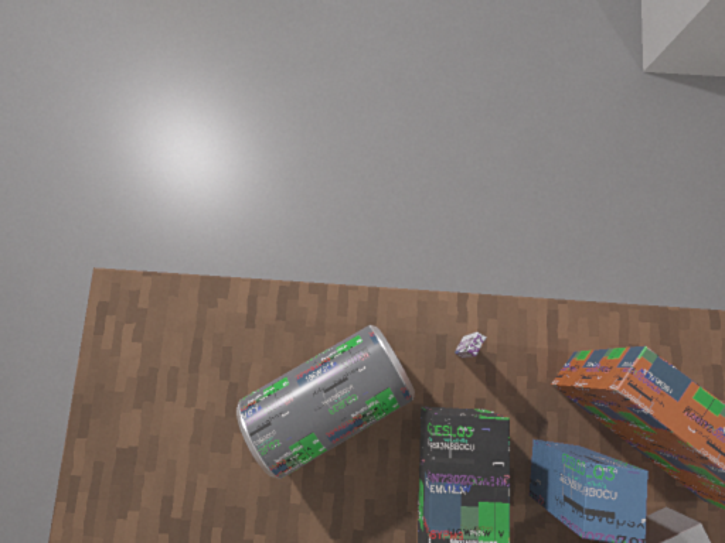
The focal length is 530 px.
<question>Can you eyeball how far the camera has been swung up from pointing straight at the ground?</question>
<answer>Roughly 10°.</answer>
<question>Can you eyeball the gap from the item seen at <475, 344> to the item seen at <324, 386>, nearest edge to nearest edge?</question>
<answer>Roughly 47 mm.</answer>
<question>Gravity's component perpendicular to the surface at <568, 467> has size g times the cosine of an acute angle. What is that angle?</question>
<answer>Roughly 90°.</answer>
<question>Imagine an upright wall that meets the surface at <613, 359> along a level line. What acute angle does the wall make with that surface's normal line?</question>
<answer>Roughly 90°.</answer>
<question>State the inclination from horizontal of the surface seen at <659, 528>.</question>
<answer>Roughly 90°.</answer>
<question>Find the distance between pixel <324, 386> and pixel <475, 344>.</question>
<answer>Roughly 114 mm.</answer>
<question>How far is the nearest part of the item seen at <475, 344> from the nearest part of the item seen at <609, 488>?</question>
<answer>Roughly 86 mm.</answer>
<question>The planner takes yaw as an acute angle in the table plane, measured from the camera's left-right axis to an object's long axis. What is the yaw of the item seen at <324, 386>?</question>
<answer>Roughly 30°.</answer>
